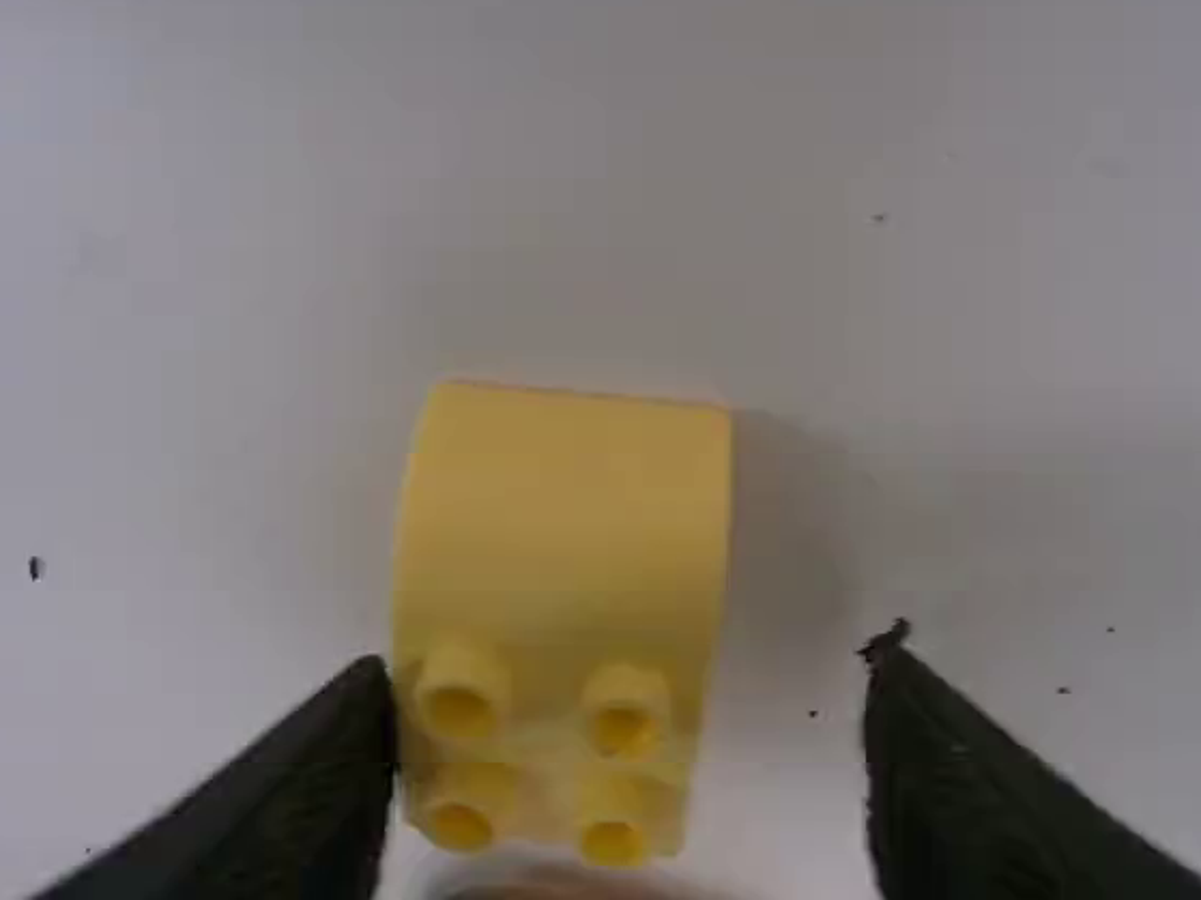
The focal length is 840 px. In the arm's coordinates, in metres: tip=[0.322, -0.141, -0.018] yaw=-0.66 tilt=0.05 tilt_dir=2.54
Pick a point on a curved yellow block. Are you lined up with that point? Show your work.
Curved yellow block: at (568, 514)
Where the gripper would land: (630, 696)
Error right in the picture ≈ -0.006 m
Error up in the picture ≈ 0.027 m
Picture right, in the arm's axes = (cos(yaw), sin(yaw)) = (cos(-0.66), sin(-0.66)) = (0.790, -0.613)
Picture up, in the arm's axes = (-sin(yaw), cos(yaw)) = (0.613, 0.790)
Move = error right × picture right + error up × picture up = -0.006 × (0.790, -0.613) + 0.027 × (0.613, 0.790) = (0.012, 0.025) m
Goal = tip + move = (0.322, -0.141) + (0.012, 0.025) = (0.334, -0.116) m
Length of the move = √(0.012² + 0.025²) = 0.028 m
Lined up (within 0.02 m)? 0.028 ≥ 0.02, so no
